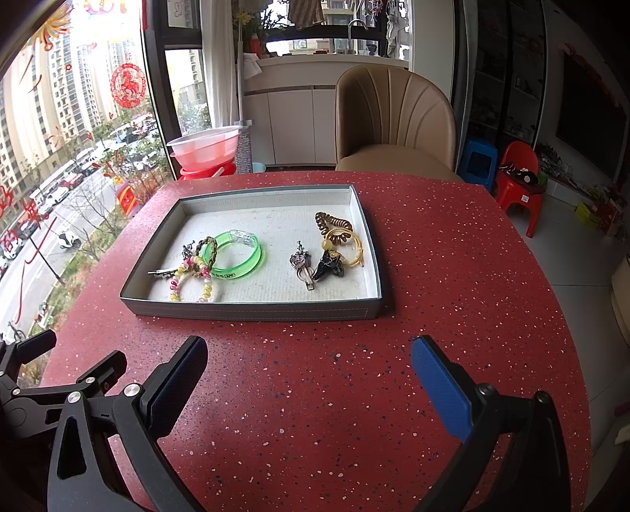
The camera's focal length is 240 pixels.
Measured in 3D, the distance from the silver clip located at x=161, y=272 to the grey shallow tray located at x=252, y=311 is 6.3 inches.
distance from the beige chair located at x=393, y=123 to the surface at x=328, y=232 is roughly 36.0 inches
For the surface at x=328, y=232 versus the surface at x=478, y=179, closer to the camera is the surface at x=328, y=232.
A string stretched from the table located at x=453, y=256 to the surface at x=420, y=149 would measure 33.0 inches.
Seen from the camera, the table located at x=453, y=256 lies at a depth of 11.4 inches.
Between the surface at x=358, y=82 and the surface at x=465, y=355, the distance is 41.0 inches.
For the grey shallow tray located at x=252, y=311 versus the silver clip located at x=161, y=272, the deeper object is the silver clip.
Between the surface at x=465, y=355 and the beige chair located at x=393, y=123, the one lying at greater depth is the beige chair located at x=393, y=123.
